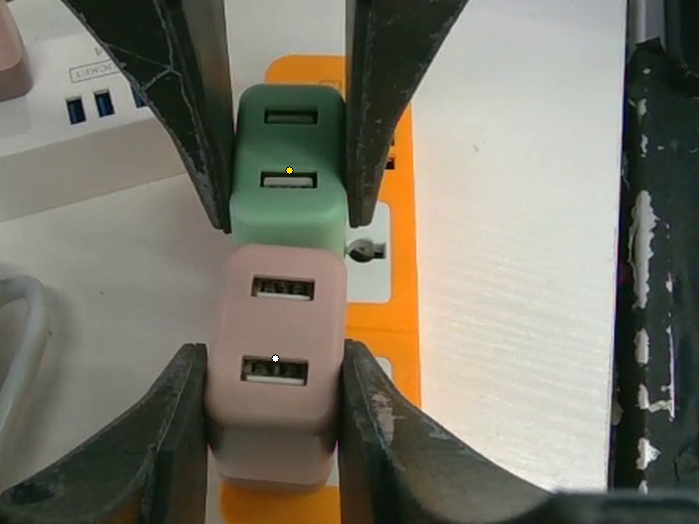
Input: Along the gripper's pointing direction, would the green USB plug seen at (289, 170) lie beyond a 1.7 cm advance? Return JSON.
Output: {"value": true}
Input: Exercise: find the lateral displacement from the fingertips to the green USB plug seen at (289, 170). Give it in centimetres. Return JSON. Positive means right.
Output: {"right_cm": 0.3}
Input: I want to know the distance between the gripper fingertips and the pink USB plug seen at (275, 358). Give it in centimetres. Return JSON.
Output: {"value_cm": 2.5}
